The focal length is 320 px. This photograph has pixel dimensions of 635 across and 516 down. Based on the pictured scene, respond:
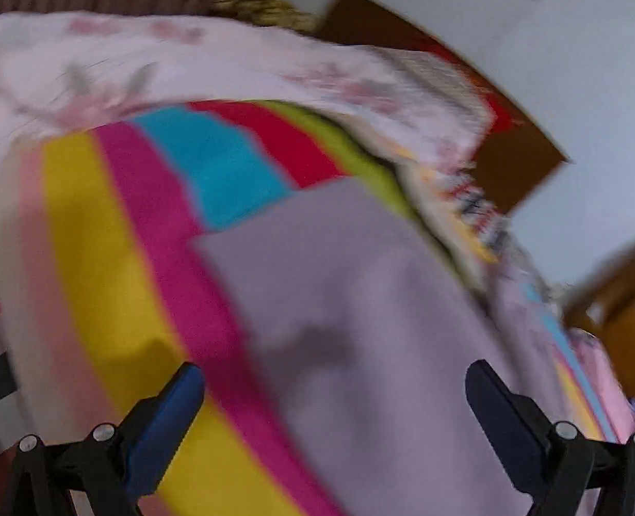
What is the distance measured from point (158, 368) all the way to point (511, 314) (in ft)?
1.072

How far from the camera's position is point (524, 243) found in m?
1.351

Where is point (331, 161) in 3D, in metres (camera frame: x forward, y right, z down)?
(0.252, 0.011, -0.079)

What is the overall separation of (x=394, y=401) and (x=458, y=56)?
5.194ft

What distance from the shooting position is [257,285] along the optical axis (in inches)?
6.41

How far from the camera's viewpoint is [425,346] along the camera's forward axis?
186 millimetres

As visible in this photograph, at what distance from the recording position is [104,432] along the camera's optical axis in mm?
61

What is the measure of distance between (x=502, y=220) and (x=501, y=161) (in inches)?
10.99

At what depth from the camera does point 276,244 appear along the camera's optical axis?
0.181 meters

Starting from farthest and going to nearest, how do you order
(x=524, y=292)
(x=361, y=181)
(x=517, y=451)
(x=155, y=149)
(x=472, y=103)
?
(x=472, y=103)
(x=524, y=292)
(x=361, y=181)
(x=155, y=149)
(x=517, y=451)

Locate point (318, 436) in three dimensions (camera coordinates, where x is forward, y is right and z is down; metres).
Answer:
(0.131, -0.001, 0.083)

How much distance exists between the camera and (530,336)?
0.960 ft

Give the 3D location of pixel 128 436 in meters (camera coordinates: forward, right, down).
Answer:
(0.063, -0.050, 0.045)

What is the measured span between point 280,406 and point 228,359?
0.106 feet

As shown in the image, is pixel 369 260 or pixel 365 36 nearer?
pixel 369 260

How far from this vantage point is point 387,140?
39.5 cm

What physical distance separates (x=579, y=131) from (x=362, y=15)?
4.071 feet

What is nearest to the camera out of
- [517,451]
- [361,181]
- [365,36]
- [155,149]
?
[517,451]

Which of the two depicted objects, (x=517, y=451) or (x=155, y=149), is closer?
(x=517, y=451)

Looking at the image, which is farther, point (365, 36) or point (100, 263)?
point (365, 36)

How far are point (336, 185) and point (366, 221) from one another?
35 millimetres

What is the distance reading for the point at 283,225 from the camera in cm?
19.1

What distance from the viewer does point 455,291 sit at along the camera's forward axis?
225 millimetres
